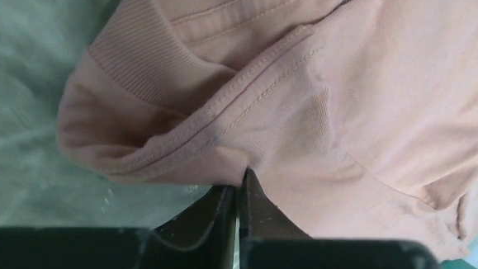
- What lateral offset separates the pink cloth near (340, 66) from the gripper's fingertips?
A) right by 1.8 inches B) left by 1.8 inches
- A
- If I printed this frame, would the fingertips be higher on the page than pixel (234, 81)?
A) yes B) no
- B
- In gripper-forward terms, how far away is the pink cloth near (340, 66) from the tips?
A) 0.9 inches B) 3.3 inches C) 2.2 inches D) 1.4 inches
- D
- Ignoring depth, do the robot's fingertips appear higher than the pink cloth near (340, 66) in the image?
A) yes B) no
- B
